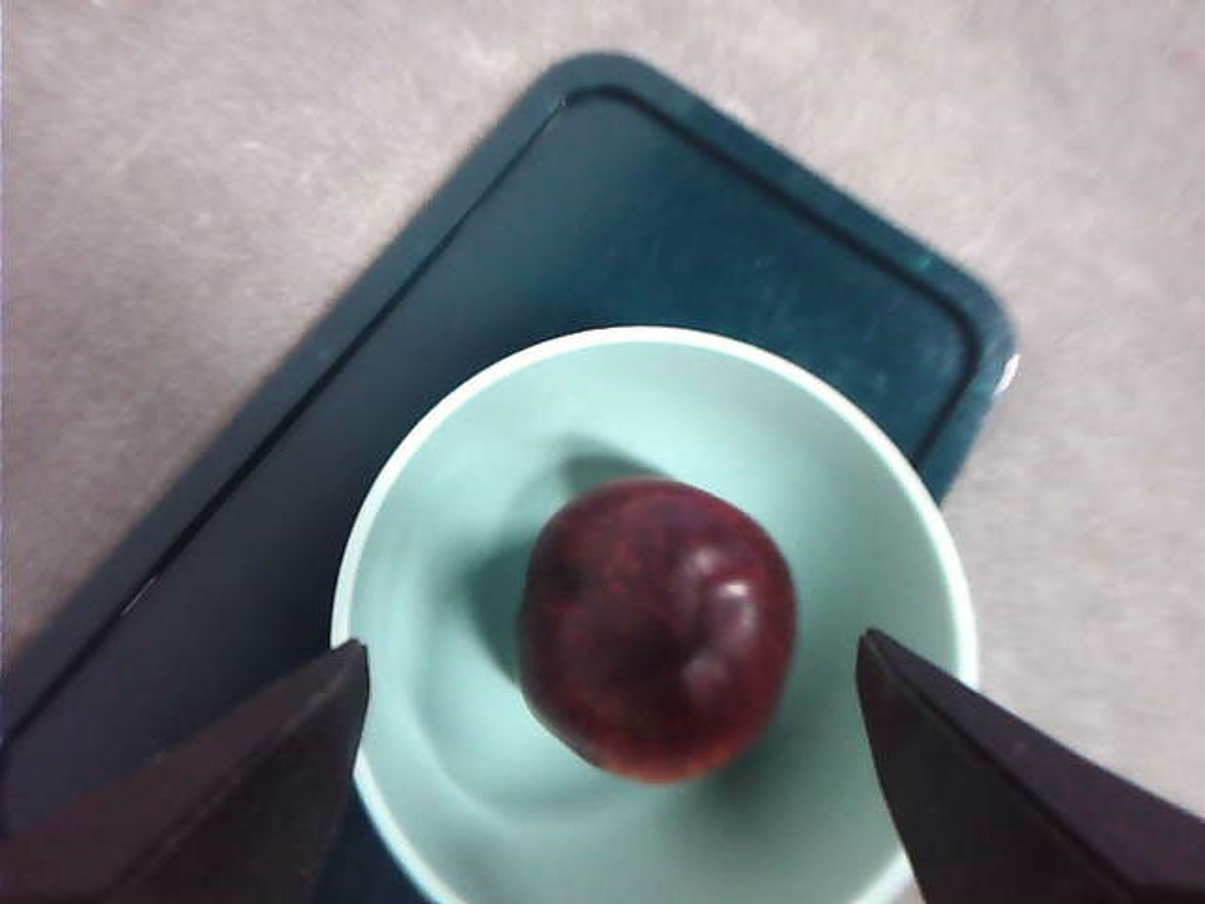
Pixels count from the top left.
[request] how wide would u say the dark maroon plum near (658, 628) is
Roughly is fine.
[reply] 0.06 metres
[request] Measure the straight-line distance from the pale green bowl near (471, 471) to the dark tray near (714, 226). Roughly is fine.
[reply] Around 0.11 metres.
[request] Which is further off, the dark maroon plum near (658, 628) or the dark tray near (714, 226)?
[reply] The more distant is the dark tray.
